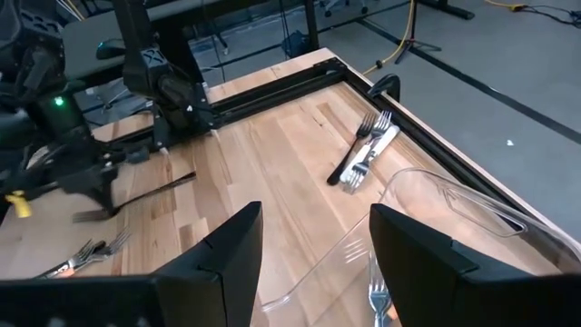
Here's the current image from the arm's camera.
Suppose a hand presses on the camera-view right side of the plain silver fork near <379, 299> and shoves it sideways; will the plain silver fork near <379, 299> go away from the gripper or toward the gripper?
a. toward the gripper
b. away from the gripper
a
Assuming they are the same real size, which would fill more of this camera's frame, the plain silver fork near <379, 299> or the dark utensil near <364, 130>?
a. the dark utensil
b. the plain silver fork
b
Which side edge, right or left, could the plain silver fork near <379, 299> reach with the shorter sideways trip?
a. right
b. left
a
